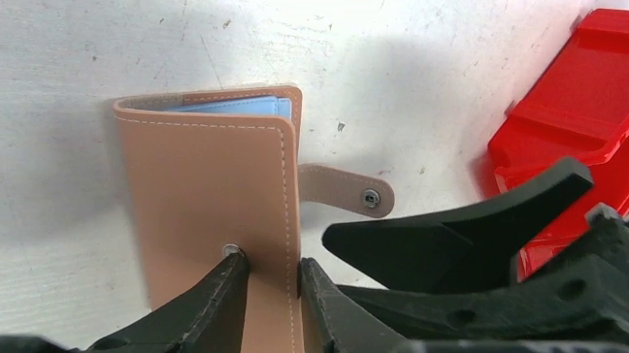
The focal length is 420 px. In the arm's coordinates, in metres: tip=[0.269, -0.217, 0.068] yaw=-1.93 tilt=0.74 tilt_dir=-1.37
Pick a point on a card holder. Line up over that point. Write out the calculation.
Card holder: at (220, 184)
Going straight down, the gripper lands at: (271, 264)
Offset right in the image: about -0.010 m
Offset up in the image: about 0.028 m
Image right, in the arm's axes = (cos(yaw), sin(yaw)) = (cos(-1.93), sin(-1.93)) = (-0.352, -0.936)
Image up, in the arm's axes = (-sin(yaw), cos(yaw)) = (0.936, -0.352)
Move = offset right * image right + offset up * image up = -0.010 * (-0.352, -0.936) + 0.028 * (0.936, -0.352) = (0.030, 0.000) m
New position = tip + move = (0.269, -0.217) + (0.030, 0.000) = (0.299, -0.217) m
Distance to move = sqrt(0.030^2 + 0.000^2) = 0.030 m
Already lined up (within 0.02 m)? 0.030 >= 0.02, so no
